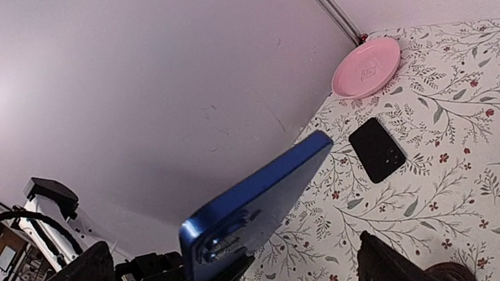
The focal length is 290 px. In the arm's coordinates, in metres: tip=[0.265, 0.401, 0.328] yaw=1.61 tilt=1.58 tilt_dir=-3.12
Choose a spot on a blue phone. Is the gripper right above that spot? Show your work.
Blue phone: pixel (254, 206)
Going straight down, the gripper lands at: (236, 258)
Gap right in the image ≈ 0.018 m
Gap up in the image ≈ 0.007 m
Image right, in the arm's axes = (cos(yaw), sin(yaw)) = (cos(1.61), sin(1.61)) = (-0.039, 0.999)
Image up, in the arm's axes = (-sin(yaw), cos(yaw)) = (-0.999, -0.039)
Move = gap right × image right + gap up × image up = 0.018 × (-0.039, 0.999) + 0.007 × (-0.999, -0.039) = (-0.008, 0.018) m
New position = tip + move = (0.265, 0.401) + (-0.008, 0.018) = (0.257, 0.419) m
Distance to move = √((-0.008)² + 0.018²) = 0.01970 m
Lined up (within 0.02 m)? 0.01970 < 0.02, so yes
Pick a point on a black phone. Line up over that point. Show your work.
Black phone: pixel (381, 156)
Going straight down, the gripper lands at: (236, 258)
Gap right in the image ≈ 0.055 m
Gap up in the image ≈ 0.312 m
Image right, in the arm's axes = (cos(yaw), sin(yaw)) = (cos(1.61), sin(1.61)) = (-0.039, 0.999)
Image up, in the arm's axes = (-sin(yaw), cos(yaw)) = (-0.999, -0.039)
Move = gap right × image right + gap up × image up = 0.055 × (-0.039, 0.999) + 0.312 × (-0.999, -0.039) = (-0.314, 0.043) m
New position = tip + move = (0.265, 0.401) + (-0.314, 0.043) = (-0.049, 0.444) m
Distance to move = √((-0.314)² + 0.043²) = 0.317 m
Lined up to begin with (within 0.02 m)? 0.317 ≥ 0.02, so no
